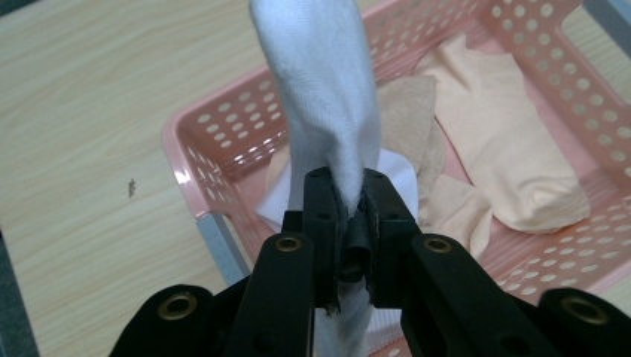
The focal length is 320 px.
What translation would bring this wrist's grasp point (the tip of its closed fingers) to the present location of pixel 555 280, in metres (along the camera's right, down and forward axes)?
(0.136, 0.056, 0.081)

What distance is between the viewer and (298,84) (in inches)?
3.71

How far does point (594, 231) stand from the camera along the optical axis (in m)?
0.222

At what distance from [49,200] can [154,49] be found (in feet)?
0.528

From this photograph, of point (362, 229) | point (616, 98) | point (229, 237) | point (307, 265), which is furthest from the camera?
point (616, 98)

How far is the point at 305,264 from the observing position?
2.58 inches

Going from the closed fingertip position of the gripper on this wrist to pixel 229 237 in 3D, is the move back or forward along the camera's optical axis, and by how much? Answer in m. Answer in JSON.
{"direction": "forward", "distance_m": 0.071}

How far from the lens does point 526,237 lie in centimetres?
25.1

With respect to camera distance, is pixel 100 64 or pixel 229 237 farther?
pixel 100 64

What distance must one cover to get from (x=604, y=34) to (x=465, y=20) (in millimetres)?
139

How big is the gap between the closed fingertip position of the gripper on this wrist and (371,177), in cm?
1.2

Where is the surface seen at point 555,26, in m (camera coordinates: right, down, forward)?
(0.182, -0.114, 0.240)

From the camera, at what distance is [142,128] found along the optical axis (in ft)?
0.933

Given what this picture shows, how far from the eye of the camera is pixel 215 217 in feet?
0.599

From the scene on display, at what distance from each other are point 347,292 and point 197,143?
164mm

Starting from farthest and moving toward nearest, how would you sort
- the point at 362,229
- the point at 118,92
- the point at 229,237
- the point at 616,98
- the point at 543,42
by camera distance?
the point at 118,92, the point at 543,42, the point at 616,98, the point at 229,237, the point at 362,229

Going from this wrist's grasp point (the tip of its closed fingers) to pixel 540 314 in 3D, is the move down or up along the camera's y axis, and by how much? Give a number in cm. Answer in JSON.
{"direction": "down", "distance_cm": 1.8}

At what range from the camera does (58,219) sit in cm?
26.9

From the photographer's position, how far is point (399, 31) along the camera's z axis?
9.72 inches

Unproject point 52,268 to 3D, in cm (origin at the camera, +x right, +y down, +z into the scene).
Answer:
(-21.3, 7.4, 26.0)

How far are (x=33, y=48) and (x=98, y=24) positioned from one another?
0.211ft

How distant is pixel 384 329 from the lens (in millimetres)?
227

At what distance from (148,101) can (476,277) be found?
0.304 m

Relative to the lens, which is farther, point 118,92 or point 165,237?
point 118,92

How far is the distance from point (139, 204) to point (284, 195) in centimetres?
13.1

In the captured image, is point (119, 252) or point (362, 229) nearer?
point (362, 229)

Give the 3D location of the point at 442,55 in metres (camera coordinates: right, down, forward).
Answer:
(0.111, -0.105, 0.276)
